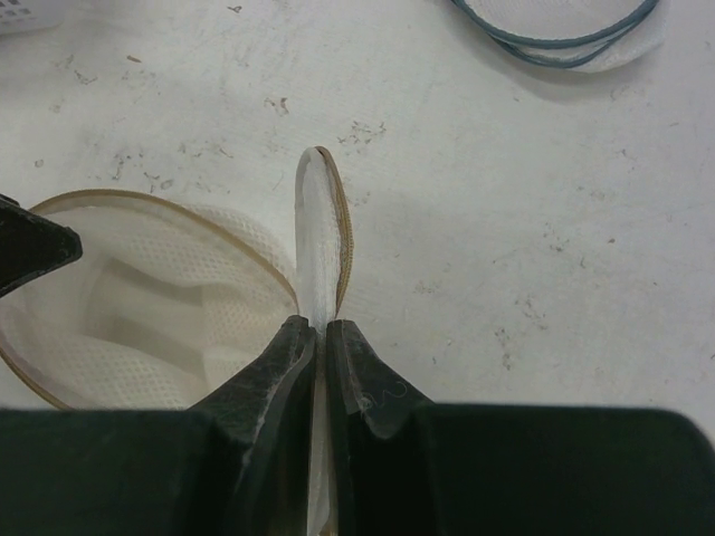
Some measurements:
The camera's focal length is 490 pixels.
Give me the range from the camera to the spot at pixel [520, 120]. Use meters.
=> Around 0.385 meters
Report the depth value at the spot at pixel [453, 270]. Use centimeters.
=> Around 35.5 centimeters
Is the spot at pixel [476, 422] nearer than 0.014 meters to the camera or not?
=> No
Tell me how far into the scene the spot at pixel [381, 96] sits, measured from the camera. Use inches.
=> Around 15.0 inches
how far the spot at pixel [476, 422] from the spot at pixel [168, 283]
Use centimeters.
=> Around 30.2 centimeters
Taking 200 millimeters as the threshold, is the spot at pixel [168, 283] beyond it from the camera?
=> Yes
